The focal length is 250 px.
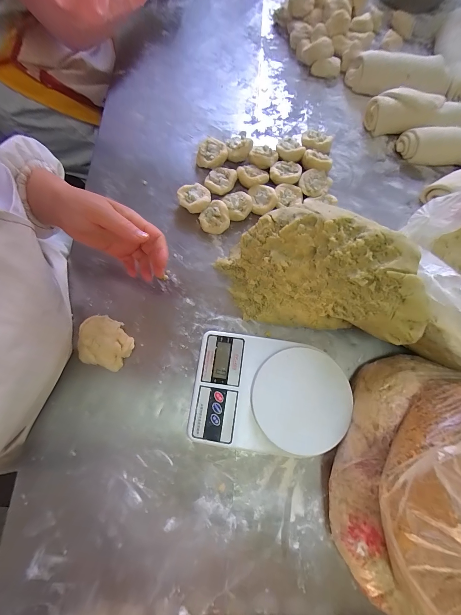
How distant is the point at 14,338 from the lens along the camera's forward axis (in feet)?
0.752

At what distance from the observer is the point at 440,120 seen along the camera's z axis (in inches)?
17.50

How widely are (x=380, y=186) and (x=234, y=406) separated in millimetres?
459

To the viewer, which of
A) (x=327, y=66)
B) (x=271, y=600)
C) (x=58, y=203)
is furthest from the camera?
(x=327, y=66)

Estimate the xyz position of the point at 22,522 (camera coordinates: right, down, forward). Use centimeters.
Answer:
(-26.6, 27.5, 32.1)

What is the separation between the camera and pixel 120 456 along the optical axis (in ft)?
1.141

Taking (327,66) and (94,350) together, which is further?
(327,66)

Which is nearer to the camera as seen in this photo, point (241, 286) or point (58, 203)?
point (58, 203)

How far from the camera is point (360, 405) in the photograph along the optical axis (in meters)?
0.332

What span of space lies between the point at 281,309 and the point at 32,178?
344 mm

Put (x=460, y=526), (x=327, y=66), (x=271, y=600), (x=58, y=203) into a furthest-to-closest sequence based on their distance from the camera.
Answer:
1. (x=327, y=66)
2. (x=271, y=600)
3. (x=58, y=203)
4. (x=460, y=526)

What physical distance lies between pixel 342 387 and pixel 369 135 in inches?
18.42

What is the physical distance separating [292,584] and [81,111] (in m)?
0.898

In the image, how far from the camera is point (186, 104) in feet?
1.601

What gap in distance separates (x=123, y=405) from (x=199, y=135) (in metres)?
0.487

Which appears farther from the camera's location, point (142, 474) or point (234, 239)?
point (234, 239)

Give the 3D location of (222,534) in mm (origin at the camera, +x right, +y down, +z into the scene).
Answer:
(-11, 300, 332)

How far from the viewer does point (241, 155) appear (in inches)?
17.17

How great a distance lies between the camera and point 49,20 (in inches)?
15.57

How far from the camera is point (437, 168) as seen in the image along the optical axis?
0.467m

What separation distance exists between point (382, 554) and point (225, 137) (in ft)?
2.157

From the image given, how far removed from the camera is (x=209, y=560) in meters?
0.326

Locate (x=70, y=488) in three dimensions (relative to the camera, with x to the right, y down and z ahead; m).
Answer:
(-0.213, 0.241, 0.334)
